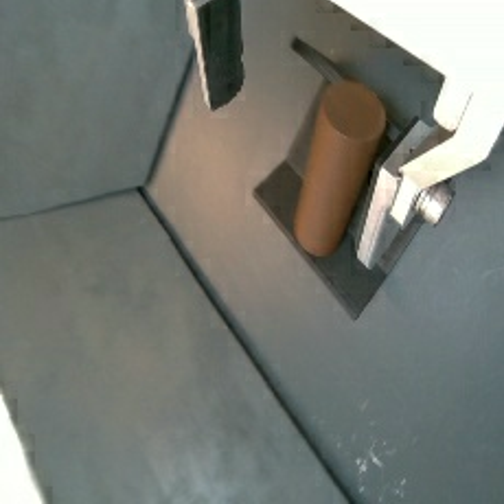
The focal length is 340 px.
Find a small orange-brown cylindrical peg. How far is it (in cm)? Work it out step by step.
Position in the image: (351, 119)
Endpoints: (308, 162), (365, 176)
Apparent size = sqrt((365 - 308)**2 + (176 - 162)**2) = 59 px
Physical size ~ 3.8 cm
Depth = focal length * physical size / apparent size = 340 * 3.8 / 59 = 21.9 cm
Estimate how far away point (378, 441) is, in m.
0.302
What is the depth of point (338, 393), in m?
0.318
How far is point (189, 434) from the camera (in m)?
0.330
